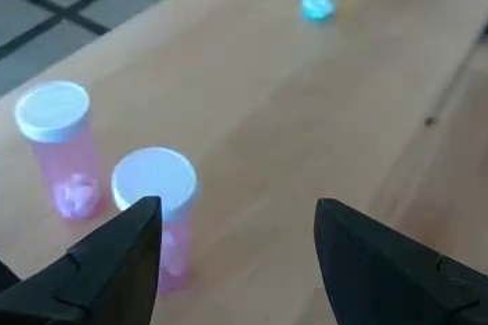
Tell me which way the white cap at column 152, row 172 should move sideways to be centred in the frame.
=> right
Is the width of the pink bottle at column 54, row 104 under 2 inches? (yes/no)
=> Yes
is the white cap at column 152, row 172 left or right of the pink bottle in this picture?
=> right
